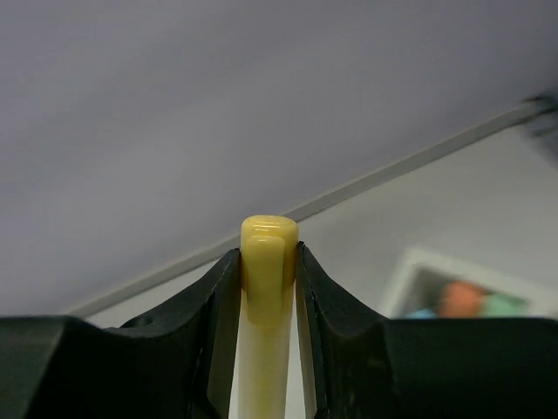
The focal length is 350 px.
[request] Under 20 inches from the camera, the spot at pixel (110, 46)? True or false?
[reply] True
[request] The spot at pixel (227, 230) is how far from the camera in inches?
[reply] Maybe 21.8 inches.
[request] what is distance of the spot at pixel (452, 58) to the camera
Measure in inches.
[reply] The spot at pixel (452, 58) sits about 15.8 inches away.
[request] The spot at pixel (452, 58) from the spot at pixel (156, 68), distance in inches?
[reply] Around 13.2 inches, point to point.
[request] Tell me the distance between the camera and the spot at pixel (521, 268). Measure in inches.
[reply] Approximately 14.0 inches.
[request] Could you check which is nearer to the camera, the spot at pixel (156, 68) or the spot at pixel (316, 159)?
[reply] The spot at pixel (156, 68), I think.
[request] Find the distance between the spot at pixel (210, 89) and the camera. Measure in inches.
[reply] 14.7 inches from the camera.
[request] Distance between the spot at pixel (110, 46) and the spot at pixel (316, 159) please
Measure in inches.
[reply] About 10.8 inches apart.
